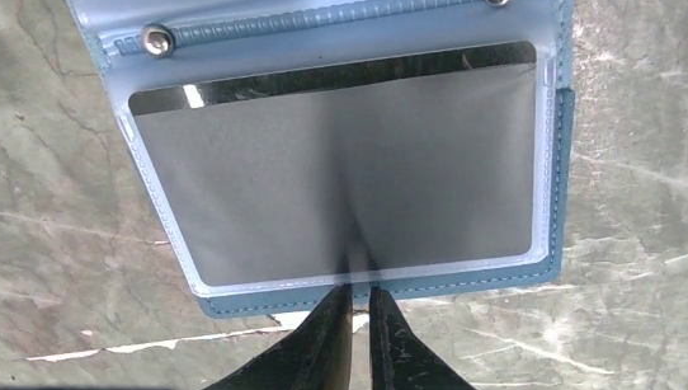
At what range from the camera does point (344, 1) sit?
115 millimetres

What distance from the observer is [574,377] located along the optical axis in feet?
0.576

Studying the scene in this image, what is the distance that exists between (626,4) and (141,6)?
0.102 metres

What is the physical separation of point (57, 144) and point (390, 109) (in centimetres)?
8.3

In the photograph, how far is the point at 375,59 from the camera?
114 mm

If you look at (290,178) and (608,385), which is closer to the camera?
(290,178)

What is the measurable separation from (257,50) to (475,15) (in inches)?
1.80

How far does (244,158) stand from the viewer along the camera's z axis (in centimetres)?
12.6

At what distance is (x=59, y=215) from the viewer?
5.96 inches

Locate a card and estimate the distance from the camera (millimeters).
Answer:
(342, 181), 128 millimeters

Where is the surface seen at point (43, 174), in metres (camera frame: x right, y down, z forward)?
(-0.076, -0.005, 0.145)

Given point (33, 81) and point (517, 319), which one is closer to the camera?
point (33, 81)

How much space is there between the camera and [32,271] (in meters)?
0.161

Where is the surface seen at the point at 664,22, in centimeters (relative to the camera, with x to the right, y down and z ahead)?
(7.0, -3.8, 11.8)

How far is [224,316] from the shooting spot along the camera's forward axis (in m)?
0.155

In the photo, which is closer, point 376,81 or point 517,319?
point 376,81

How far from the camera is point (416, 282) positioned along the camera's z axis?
0.144 metres

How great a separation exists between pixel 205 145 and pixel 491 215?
68mm
